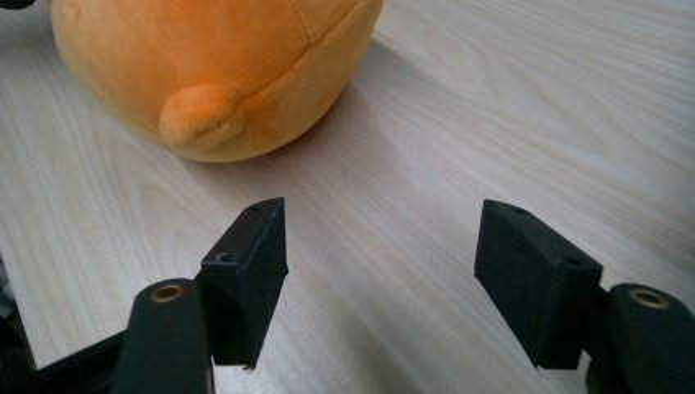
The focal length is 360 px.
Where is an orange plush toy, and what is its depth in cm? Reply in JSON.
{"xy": [218, 74], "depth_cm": 12.4}
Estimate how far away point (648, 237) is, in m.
0.136
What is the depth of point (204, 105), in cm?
12.4
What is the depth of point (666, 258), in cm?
13.1
